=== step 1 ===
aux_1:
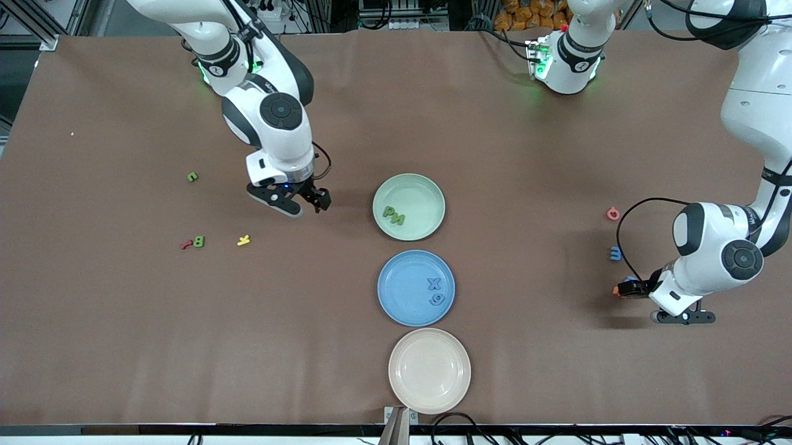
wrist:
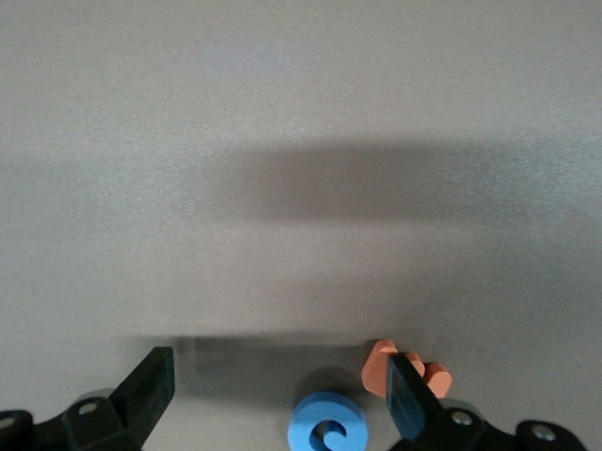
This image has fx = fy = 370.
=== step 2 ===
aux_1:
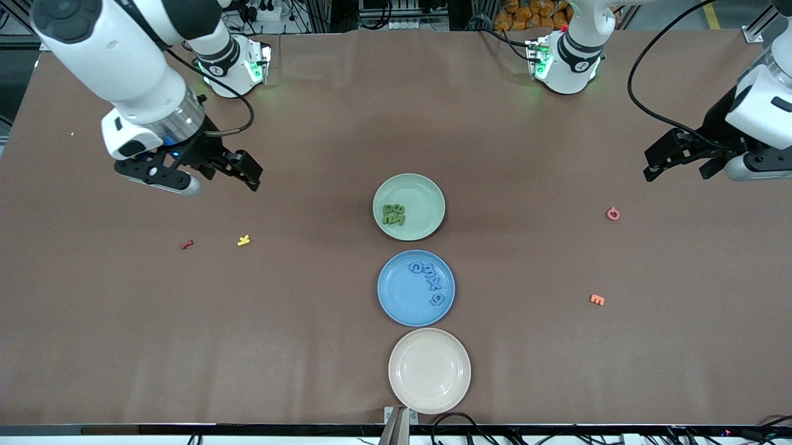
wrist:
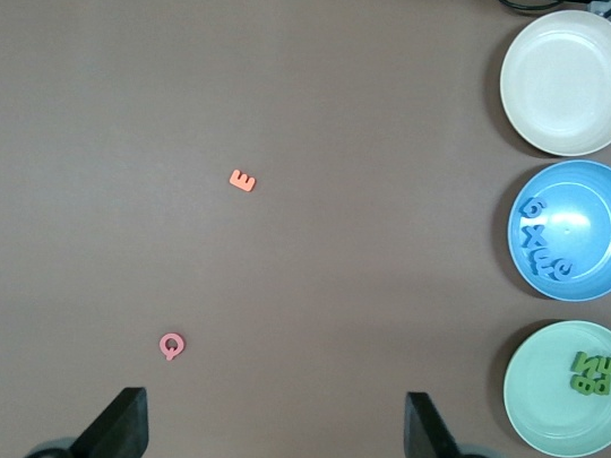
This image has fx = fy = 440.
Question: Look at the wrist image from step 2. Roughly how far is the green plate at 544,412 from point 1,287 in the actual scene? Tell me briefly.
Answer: approx 797 millimeters

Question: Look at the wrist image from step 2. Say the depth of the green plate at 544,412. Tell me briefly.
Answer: The depth is 625 millimeters.

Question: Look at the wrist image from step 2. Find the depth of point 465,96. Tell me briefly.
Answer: Approximately 627 millimeters.

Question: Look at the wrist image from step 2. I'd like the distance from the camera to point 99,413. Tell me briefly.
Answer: 610 millimeters.

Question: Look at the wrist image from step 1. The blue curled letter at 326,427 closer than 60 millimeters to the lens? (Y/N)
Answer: N.

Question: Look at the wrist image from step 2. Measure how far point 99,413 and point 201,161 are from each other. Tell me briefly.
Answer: They're about 388 millimeters apart.

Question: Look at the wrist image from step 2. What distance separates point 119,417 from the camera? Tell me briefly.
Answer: It's 125 millimeters away.

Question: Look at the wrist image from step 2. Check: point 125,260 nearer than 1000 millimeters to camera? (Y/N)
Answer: Y.

